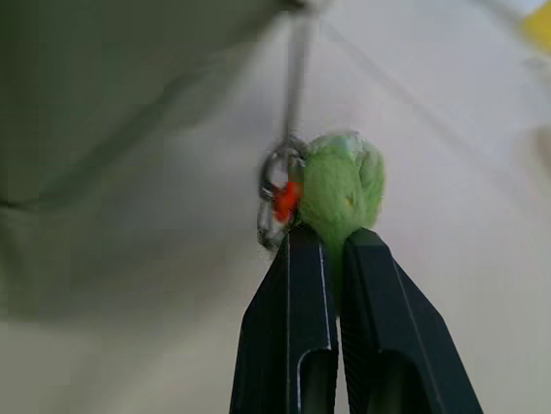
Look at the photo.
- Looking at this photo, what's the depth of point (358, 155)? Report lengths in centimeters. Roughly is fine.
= 10
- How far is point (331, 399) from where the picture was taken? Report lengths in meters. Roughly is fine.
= 0.06
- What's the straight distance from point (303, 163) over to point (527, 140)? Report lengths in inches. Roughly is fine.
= 11
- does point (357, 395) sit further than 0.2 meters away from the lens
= Nope.
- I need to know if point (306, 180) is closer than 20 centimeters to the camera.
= Yep.
